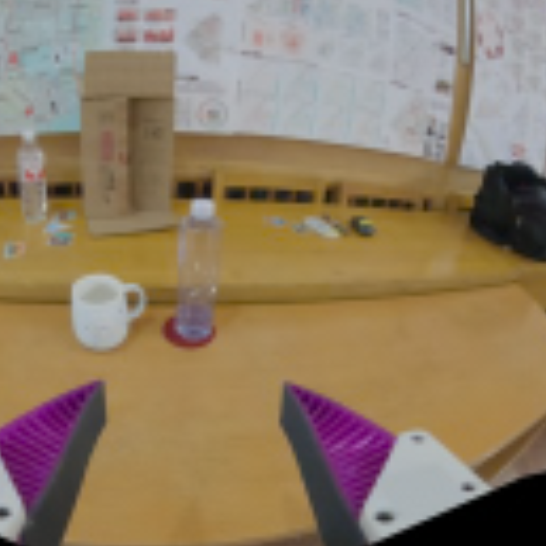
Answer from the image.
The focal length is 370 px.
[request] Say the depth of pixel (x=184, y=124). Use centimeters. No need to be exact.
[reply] 95 centimeters
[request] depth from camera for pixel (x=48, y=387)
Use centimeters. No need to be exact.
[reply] 44 centimeters
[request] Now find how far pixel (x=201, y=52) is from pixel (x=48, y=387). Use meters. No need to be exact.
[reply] 0.89 meters
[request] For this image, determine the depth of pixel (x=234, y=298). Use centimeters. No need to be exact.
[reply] 71 centimeters
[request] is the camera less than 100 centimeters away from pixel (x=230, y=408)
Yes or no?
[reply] yes
